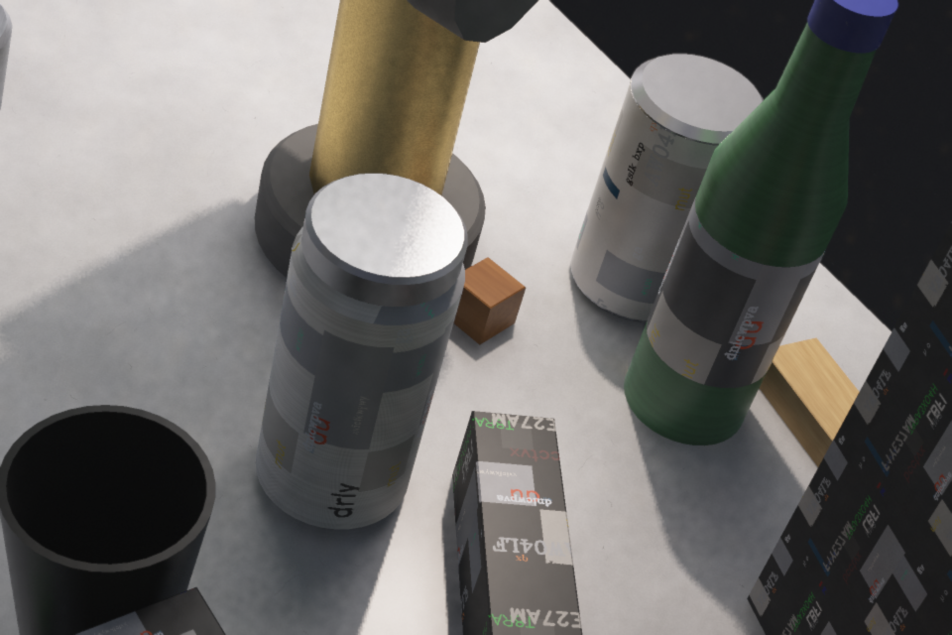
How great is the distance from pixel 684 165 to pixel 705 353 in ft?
0.288

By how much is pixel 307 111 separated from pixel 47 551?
410mm

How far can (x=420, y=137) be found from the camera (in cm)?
73.0

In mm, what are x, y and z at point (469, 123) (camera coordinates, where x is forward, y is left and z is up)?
(897, 4, 108)

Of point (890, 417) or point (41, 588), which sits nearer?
point (41, 588)

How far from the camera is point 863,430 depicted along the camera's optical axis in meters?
0.605

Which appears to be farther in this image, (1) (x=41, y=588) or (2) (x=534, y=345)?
(2) (x=534, y=345)

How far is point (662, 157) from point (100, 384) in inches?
10.67

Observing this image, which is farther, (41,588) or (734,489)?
(734,489)

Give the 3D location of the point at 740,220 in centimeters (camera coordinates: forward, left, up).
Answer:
(66.7, -10.9, 4.0)

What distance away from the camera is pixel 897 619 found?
594 mm

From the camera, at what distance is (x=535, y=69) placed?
0.947 metres

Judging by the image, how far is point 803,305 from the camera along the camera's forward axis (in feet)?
2.771

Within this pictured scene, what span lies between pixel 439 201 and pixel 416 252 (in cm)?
3.2

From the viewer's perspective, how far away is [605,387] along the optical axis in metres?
0.770

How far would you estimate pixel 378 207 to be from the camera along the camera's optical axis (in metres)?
0.602

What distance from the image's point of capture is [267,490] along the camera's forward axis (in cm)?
67.3

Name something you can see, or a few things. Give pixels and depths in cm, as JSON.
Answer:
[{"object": "block", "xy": [488, 301], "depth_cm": 75.8}, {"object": "bottle", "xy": [756, 235], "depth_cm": 66.7}]
